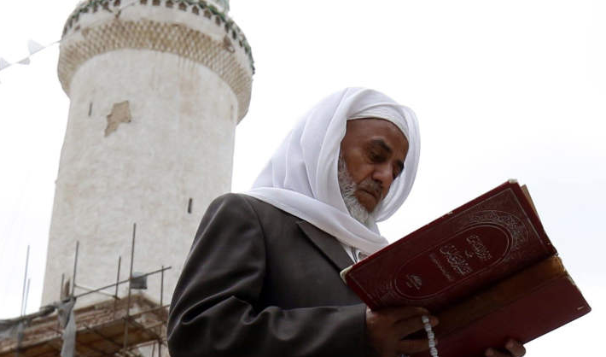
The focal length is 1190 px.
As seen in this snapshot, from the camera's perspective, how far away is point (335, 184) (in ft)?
10.2

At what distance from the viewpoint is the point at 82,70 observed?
78.6ft

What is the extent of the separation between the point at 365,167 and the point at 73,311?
16219 mm

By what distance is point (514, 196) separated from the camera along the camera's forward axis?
2.46 meters

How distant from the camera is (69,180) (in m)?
22.3

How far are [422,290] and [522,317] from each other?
0.33 meters

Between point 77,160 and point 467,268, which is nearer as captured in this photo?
point 467,268

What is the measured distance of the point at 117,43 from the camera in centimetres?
2352

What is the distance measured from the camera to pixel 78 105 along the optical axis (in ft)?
77.3

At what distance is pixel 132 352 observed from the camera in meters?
18.9

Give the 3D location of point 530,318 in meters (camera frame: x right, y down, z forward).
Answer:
(0.54, 0.33, 2.80)

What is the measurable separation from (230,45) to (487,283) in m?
21.7

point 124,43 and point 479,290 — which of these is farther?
point 124,43

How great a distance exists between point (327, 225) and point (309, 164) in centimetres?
22

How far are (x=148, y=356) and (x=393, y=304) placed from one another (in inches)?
677

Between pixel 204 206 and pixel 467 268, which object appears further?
pixel 204 206

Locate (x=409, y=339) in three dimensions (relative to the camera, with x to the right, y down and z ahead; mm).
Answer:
(237, 360, 2648)

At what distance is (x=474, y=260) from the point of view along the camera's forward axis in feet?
8.45

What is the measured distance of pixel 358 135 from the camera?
3210 mm

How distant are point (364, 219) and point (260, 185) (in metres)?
0.29

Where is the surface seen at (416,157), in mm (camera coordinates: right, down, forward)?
(314, -58, 3293)
